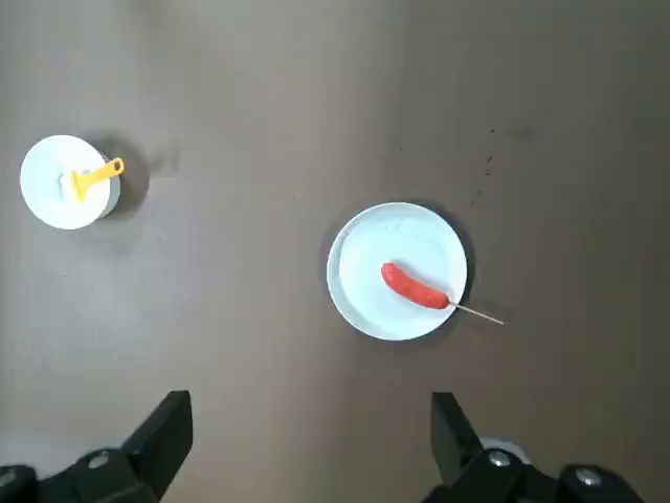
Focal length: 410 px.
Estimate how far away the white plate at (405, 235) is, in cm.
54.6
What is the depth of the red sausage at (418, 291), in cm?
53.2
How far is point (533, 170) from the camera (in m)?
0.529
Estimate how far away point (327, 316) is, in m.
0.562
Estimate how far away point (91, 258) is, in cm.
56.6
